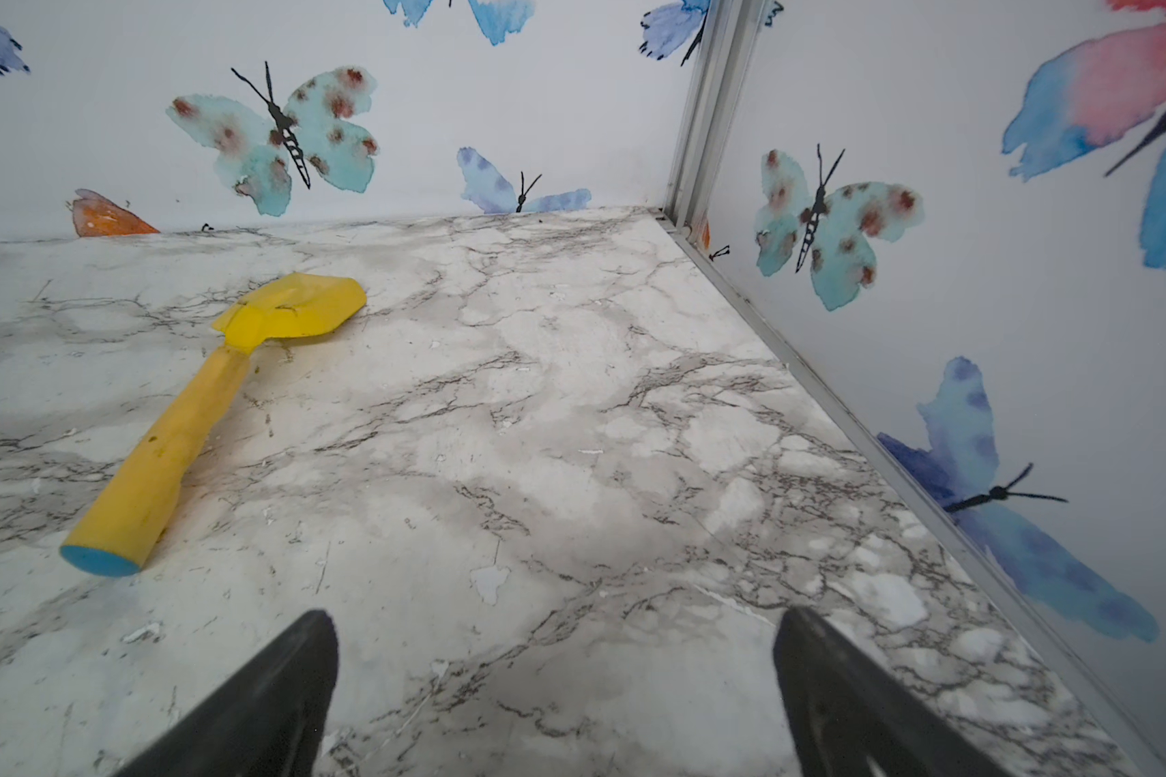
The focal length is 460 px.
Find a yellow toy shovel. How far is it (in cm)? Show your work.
Location: (205, 408)
Edge pixels: (75, 566), (321, 275)
Span in pixels = sqrt((321 - 75)^2 + (566 - 275)^2) = 381 px
Real span: about 18.5 cm
Depth = focal length * real span / span in pixels = 460 * 18.5 / 381 = 22.3 cm
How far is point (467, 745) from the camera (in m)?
0.153
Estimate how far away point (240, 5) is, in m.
0.325
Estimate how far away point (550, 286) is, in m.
0.352
